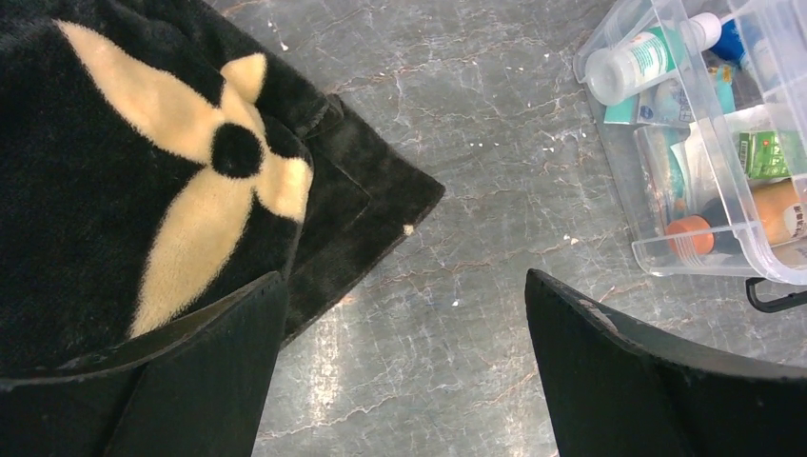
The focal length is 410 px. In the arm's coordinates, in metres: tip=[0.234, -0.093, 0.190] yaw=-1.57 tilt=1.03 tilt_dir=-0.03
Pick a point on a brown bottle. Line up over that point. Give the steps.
Brown bottle: at (777, 204)
Spot straight below the gripper: (396, 287)
Gap right in the image ≈ 0.263 m
Gap up in the image ≈ 0.055 m
Image right, in the arm's axes = (cos(yaw), sin(yaw)) = (cos(-1.57), sin(-1.57)) = (0.001, -1.000)
Image up, in the arm's axes = (-sin(yaw), cos(yaw)) = (1.000, 0.001)
Move = gap right × image right + gap up × image up = 0.263 × (0.001, -1.000) + 0.055 × (1.000, 0.001) = (0.055, -0.263) m
Target = tip + move = (0.234, -0.093) + (0.055, -0.263) = (0.289, -0.356) m
Distance to move = √(0.055² + (-0.263)²) = 0.269 m
Lined up already (within 0.02 m)? 0.269 ≥ 0.02, so no
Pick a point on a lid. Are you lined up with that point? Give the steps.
Lid: at (693, 223)
Spot straight below the gripper: (396, 287)
Gap right in the image ≈ 0.216 m
Gap up in the image ≈ 0.045 m
Image right, in the arm's axes = (cos(yaw), sin(yaw)) = (cos(-1.57), sin(-1.57)) = (0.001, -1.000)
Image up, in the arm's axes = (-sin(yaw), cos(yaw)) = (1.000, 0.001)
Move = gap right × image right + gap up × image up = 0.216 × (0.001, -1.000) + 0.045 × (1.000, 0.001) = (0.045, -0.216) m
Target = tip + move = (0.234, -0.093) + (0.045, -0.216) = (0.279, -0.309) m
Distance to move = √(0.045² + (-0.216)²) = 0.221 m
Lined up (within 0.02 m)? 0.221 ≥ 0.02, so no
